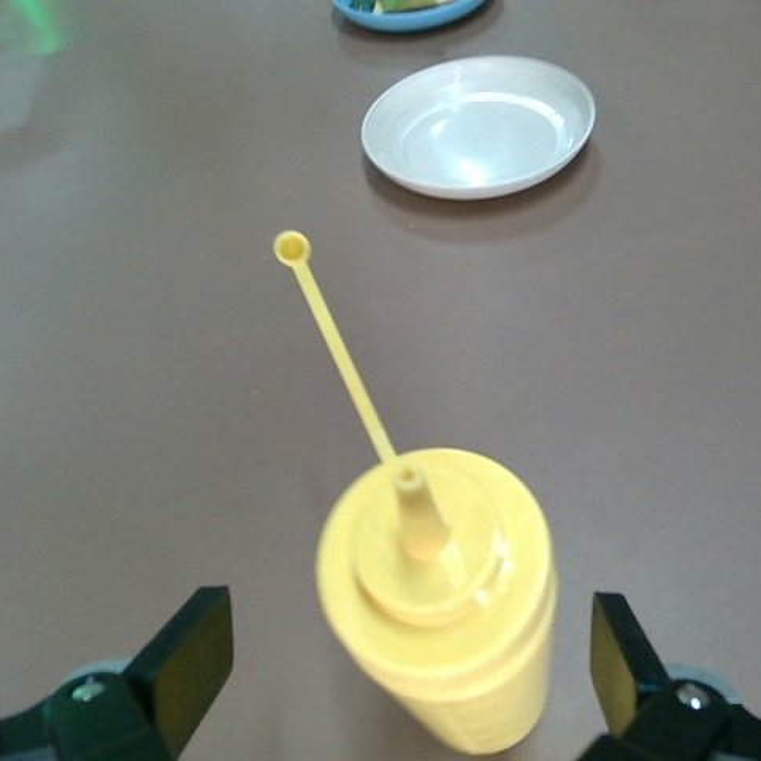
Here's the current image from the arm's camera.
- Side offset from my fingertips to the bottle at column 441, row 608? Give it in millimeters. Format: JSON Positive means left.
- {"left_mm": -7}
- Distance of the bottle at column 441, row 608 from the lens? Give it in millimeters. Format: JSON
- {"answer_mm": 139}
